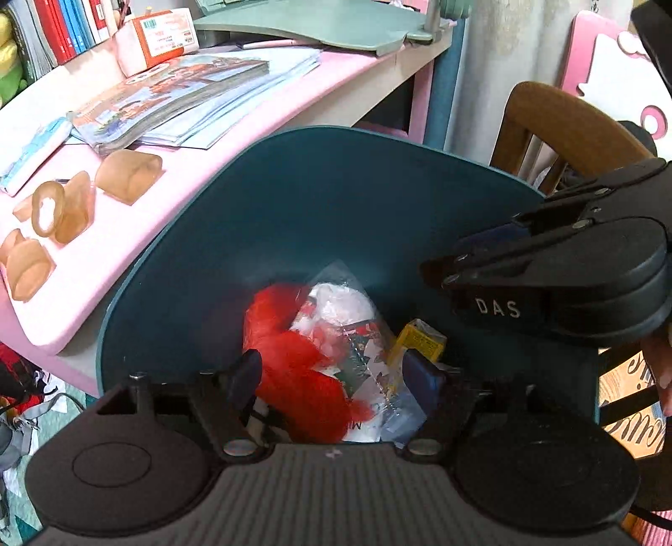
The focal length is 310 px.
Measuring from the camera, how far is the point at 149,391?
0.077 meters

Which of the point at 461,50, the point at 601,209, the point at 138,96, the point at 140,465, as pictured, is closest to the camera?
the point at 140,465

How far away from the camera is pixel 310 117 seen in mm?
273

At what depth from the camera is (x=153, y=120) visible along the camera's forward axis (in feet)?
0.648

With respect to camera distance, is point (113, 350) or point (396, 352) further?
point (396, 352)

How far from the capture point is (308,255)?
277 mm

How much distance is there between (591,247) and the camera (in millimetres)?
75

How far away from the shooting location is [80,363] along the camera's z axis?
5.79 inches

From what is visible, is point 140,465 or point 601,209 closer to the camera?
point 140,465

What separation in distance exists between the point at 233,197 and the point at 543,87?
0.342 meters

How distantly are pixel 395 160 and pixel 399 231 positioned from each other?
0.064 meters

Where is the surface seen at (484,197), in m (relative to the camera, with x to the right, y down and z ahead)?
(0.103, -0.056, 0.194)

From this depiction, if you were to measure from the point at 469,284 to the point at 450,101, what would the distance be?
1079 mm

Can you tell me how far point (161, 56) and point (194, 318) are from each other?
0.418m

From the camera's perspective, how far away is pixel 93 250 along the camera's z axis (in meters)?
0.143

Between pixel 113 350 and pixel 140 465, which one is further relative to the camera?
pixel 113 350

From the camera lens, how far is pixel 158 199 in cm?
16.5

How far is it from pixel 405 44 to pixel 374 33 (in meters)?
0.069

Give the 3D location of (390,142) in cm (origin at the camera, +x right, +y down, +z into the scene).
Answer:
(3.8, -9.1, 19.4)

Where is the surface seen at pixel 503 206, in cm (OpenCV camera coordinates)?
(11.6, -5.0, 19.0)

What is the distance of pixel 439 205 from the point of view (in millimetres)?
216

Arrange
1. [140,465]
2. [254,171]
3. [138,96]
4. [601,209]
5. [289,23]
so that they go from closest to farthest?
[140,465] < [601,209] < [254,171] < [138,96] < [289,23]

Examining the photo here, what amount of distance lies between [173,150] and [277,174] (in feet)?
0.260
